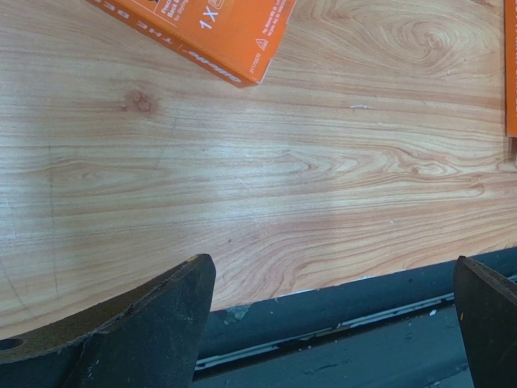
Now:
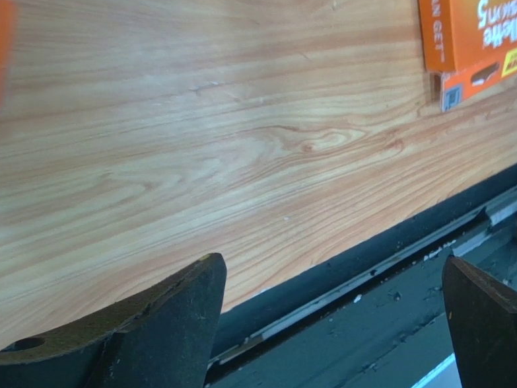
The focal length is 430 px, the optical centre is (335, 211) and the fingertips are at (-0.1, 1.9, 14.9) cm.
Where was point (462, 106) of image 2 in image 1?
out of view
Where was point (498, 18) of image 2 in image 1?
out of view
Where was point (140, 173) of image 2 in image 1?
[306, 155]
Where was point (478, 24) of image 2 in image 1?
out of view
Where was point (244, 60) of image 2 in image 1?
[385, 96]
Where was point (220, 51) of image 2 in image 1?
[372, 86]
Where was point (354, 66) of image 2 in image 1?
[455, 118]
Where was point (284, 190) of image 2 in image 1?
[394, 198]
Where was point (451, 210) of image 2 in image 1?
[514, 264]
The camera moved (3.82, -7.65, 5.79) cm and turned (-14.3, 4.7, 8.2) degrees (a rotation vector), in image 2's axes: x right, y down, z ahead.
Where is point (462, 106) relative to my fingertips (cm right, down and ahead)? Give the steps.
Same point in image 1: out of view, so can't triangulate
Estimated depth ~ 31.7 cm
Right of the camera = (x - centre x) * depth / focal length = (462 - 335) * 31.7 / 430 = 9.4 cm
Down from the camera = (y - centre y) * depth / focal length = (106 - 211) * 31.7 / 430 = -7.7 cm
Offset = (right, down, depth) - fingertips = (9.4, -7.7, 31.7) - (-0.1, 1.9, 14.9) = (9.5, -9.6, 16.8) cm
Is that point where the fingertips would close? no
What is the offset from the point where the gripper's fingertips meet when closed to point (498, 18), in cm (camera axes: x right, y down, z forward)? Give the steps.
Same point in image 1: out of view, so can't triangulate
Estimated depth ~ 28.2 cm
Right of the camera = (x - centre x) * depth / focal length = (498 - 335) * 28.2 / 430 = 10.7 cm
Down from the camera = (y - centre y) * depth / focal length = (18 - 211) * 28.2 / 430 = -12.7 cm
Offset = (right, down, depth) - fingertips = (10.7, -12.7, 28.2) - (-0.1, 1.9, 14.9) = (10.8, -14.6, 13.3) cm
Is that point where the fingertips would close? no
